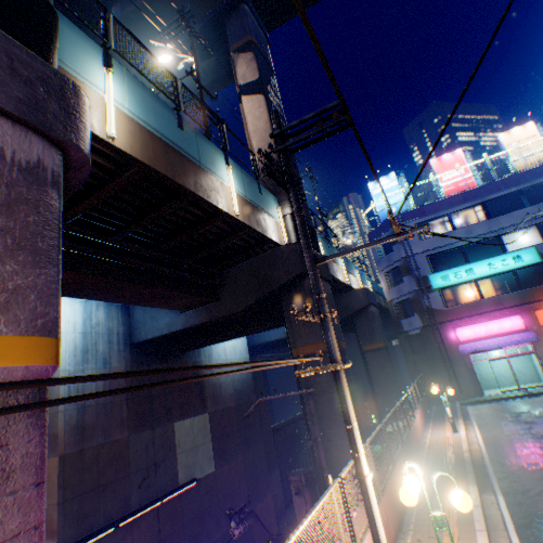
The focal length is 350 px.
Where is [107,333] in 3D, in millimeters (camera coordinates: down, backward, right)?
(2830, -16326, -7633)

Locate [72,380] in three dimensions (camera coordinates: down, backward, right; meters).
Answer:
(0.56, -1.83, -1.04)

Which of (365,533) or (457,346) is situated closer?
(365,533)

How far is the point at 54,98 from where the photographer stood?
16.5 ft

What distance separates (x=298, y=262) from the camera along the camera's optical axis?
47.1ft

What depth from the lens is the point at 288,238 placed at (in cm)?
1527

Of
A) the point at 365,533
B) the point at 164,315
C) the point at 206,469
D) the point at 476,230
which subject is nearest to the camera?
the point at 365,533

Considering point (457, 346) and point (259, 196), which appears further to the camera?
point (457, 346)

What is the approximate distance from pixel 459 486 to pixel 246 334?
32.8ft

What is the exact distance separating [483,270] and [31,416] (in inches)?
1213

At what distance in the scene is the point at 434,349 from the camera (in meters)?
28.4

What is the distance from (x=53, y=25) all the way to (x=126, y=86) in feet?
8.16

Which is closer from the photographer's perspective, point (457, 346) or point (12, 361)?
point (12, 361)

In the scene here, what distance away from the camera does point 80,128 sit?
5.37 metres

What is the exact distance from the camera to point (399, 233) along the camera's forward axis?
20.9 ft

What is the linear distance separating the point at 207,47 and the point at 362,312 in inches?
798

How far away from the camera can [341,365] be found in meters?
6.14

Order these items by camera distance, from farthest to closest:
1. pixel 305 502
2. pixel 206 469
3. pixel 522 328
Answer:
pixel 522 328
pixel 206 469
pixel 305 502

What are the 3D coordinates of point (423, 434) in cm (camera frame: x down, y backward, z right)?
(828, -1844, 779)

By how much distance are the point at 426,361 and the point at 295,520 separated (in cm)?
1593

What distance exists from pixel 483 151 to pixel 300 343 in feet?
262

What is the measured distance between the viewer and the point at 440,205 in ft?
98.4

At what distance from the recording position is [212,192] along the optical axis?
1055cm
